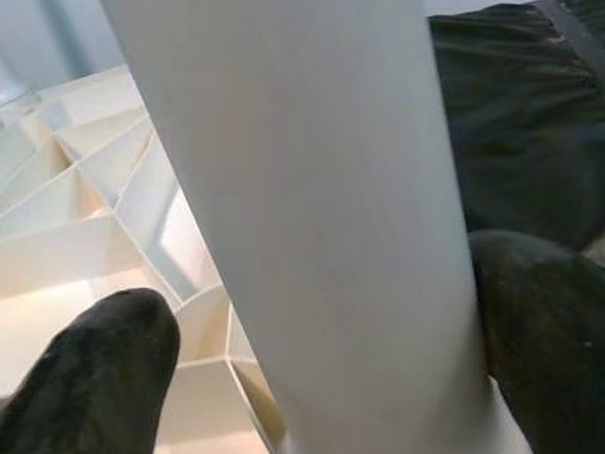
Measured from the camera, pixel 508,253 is 86 millimetres away.
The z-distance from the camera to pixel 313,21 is 61 millimetres.
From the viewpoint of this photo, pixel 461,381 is 86 millimetres away.
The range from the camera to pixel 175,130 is 70 millimetres.
